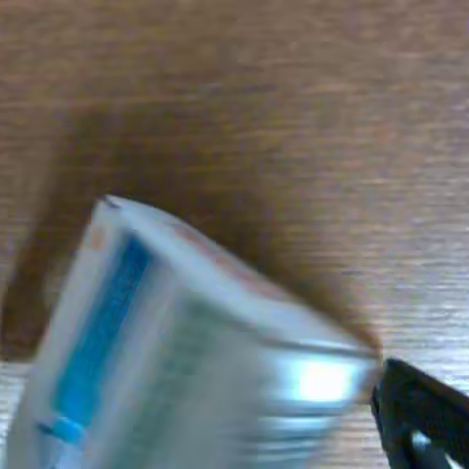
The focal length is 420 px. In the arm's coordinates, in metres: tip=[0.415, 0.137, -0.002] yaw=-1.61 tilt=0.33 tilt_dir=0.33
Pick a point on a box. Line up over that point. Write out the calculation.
Box: at (175, 352)
Where the gripper would land: (171, 385)
Offset right in the picture ≈ 0.003 m
Offset up in the picture ≈ 0.016 m
Picture right, in the arm's axes = (cos(yaw), sin(yaw)) = (cos(-1.61), sin(-1.61)) = (-0.039, -0.999)
Picture up, in the arm's axes = (-sin(yaw), cos(yaw)) = (0.999, -0.039)
Move = offset right × picture right + offset up × picture up = 0.003 × (-0.039, -0.999) + 0.016 × (0.999, -0.039) = (0.016, -0.004) m
Target = tip + move = (0.415, 0.137) + (0.016, -0.004) = (0.431, 0.133) m
Length of the move = √(0.016² + (-0.004)²) = 0.016 m
Already lined up (within 0.02 m)? 0.016 < 0.02, so yes
